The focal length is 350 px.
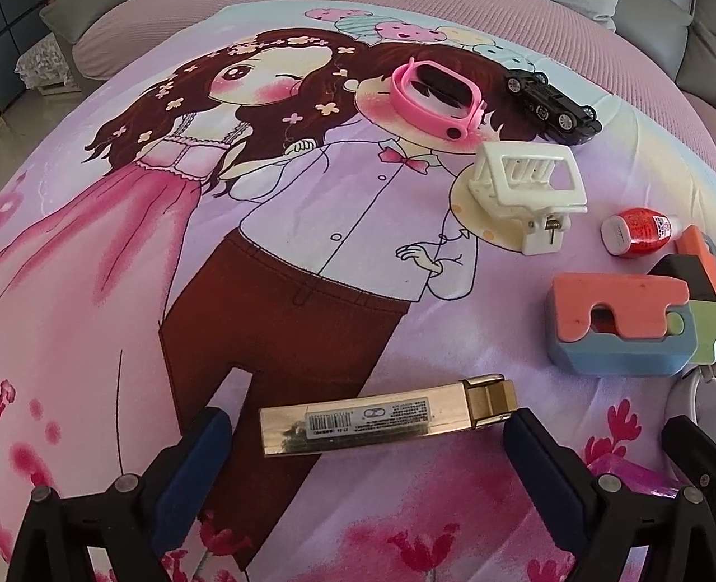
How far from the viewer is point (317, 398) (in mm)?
111

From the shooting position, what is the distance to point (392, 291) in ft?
0.426

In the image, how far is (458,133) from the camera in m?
0.168

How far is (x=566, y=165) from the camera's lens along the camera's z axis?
0.442 feet

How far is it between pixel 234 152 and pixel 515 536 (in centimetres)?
21.4

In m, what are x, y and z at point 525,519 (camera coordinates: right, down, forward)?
(0.060, 0.080, 0.091)

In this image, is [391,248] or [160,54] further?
[160,54]

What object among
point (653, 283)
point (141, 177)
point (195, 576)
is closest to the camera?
point (195, 576)

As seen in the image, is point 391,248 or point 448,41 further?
point 448,41

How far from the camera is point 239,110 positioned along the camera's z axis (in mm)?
180

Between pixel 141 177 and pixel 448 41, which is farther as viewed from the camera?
pixel 448 41

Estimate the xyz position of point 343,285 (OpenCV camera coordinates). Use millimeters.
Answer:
(-5, -2, 130)

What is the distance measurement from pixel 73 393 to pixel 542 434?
0.176 m

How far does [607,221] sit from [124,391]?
237 mm

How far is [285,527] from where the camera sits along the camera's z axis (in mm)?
90

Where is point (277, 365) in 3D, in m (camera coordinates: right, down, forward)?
(-0.028, 0.026, 0.115)

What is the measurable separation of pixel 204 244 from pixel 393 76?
14.2 centimetres

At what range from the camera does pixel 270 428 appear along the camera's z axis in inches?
3.73

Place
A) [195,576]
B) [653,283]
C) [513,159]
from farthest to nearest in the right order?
[513,159], [653,283], [195,576]

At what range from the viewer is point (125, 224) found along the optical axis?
0.142m

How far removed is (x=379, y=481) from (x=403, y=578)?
0.121 ft

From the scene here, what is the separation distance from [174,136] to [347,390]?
0.587 feet

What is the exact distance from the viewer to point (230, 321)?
121 millimetres
